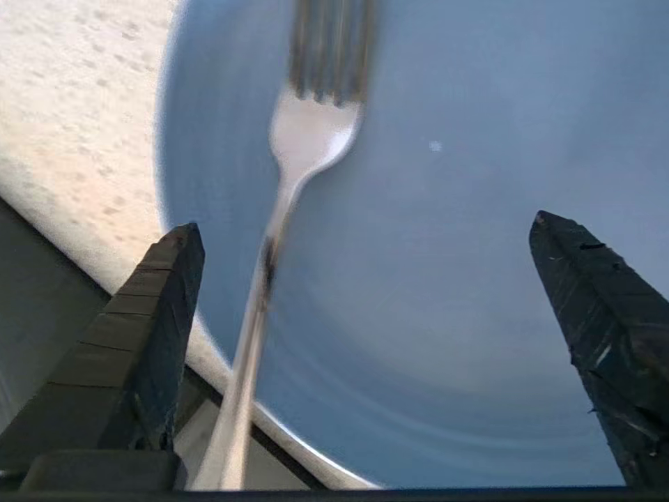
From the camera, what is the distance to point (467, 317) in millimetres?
150

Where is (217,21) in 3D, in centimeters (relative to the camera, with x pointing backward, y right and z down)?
(-12.3, -3.2, -6.2)

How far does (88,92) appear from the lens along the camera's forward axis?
0.163m

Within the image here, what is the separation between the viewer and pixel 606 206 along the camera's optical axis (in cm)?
13.0

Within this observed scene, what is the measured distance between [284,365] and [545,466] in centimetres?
8.9

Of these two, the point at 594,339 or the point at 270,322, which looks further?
the point at 270,322

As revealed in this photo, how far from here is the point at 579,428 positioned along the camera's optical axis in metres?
0.144

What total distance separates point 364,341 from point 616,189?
0.088 m

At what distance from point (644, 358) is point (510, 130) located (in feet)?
0.249

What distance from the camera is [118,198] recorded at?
0.174m

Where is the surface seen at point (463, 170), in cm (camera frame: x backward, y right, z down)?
(-13.7, 3.8, -2.4)

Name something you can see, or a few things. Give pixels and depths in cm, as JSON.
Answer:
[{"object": "fork", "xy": [295, 173], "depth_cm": 14.6}, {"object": "plate", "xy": [504, 210], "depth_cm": 13.8}]

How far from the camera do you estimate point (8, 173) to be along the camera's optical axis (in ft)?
0.605

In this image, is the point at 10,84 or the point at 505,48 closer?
the point at 505,48

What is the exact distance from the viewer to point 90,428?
0.062 metres

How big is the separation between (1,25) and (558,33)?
187 millimetres

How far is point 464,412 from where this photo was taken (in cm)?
15.4

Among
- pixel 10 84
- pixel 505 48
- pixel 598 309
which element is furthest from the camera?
pixel 10 84
